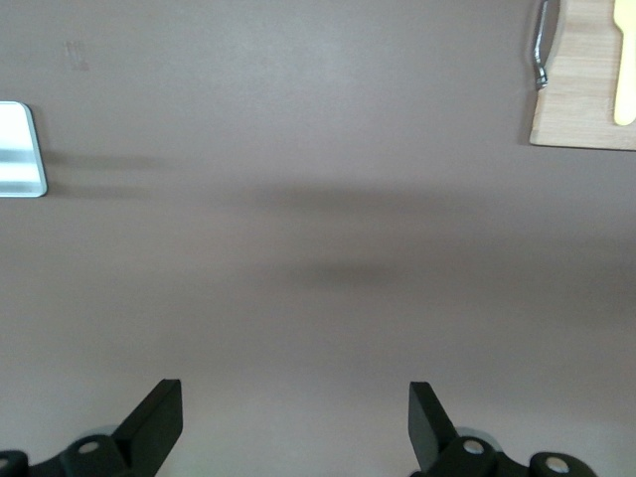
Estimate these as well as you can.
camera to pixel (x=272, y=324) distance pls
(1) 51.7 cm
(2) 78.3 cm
1
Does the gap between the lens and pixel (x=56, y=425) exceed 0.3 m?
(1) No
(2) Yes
2
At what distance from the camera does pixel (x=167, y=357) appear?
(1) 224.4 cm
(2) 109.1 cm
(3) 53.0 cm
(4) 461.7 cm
3
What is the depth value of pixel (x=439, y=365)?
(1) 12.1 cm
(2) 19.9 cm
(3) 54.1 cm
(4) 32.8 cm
3
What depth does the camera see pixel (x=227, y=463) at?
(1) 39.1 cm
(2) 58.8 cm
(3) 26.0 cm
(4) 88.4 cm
2
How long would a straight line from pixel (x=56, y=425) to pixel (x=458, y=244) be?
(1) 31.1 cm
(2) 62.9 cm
2
